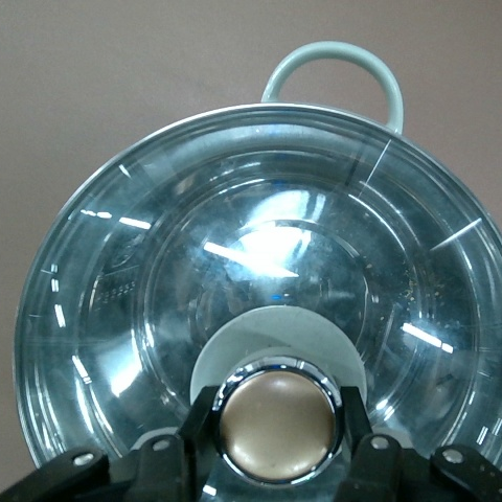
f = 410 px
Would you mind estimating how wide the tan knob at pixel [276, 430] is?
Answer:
3.8 centimeters
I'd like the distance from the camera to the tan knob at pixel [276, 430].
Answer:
13.3 centimeters
